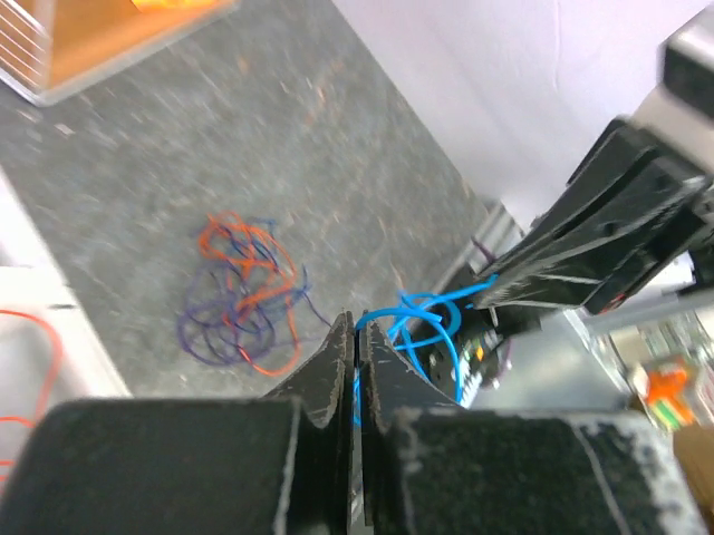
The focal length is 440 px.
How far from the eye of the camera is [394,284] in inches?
21.36

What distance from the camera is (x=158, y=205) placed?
393 millimetres

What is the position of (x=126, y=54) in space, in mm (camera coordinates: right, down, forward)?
(-231, -209, 422)

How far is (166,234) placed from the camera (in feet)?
1.274

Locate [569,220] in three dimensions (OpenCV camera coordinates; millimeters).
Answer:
(114, -27, 242)

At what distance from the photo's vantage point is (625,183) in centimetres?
22.8

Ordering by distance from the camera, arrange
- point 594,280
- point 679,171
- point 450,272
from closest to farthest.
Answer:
point 679,171, point 594,280, point 450,272

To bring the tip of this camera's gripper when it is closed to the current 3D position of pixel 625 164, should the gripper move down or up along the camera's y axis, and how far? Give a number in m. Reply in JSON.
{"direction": "up", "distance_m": 0.074}

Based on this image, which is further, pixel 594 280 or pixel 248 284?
pixel 248 284

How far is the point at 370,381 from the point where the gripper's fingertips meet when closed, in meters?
0.060

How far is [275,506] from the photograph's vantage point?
1.20 inches

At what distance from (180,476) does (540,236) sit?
0.803 ft

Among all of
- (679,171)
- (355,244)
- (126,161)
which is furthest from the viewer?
(355,244)

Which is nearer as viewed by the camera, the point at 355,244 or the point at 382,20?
the point at 355,244

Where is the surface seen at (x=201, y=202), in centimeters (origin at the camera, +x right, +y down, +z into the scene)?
(-15.7, -6.4, 42.1)

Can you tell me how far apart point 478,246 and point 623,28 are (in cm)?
34.7

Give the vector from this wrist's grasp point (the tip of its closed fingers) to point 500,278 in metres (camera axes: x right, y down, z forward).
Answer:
(0.079, -0.014, 0.096)

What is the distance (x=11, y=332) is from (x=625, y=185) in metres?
0.372

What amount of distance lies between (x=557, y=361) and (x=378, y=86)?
0.527 metres

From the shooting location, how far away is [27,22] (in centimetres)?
30.4

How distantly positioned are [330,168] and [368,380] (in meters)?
0.486

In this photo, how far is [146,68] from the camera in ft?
1.444

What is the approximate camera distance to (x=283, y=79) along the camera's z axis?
1.839 ft

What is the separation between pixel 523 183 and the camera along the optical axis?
0.742 m

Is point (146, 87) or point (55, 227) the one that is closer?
point (55, 227)

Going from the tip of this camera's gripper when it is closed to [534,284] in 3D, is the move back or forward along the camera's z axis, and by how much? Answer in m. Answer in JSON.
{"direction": "forward", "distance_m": 0.106}

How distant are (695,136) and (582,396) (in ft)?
1.952
